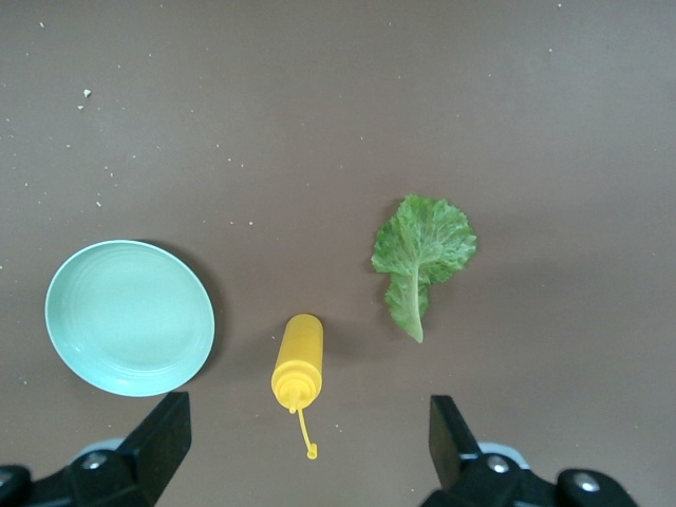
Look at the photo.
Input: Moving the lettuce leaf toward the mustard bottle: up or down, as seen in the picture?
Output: Down
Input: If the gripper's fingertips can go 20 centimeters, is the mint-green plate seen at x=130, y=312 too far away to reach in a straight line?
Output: Yes
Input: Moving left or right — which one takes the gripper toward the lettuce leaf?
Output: Right
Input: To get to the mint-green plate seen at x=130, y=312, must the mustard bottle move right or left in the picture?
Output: Left
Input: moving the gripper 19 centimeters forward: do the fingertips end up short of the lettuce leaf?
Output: Yes
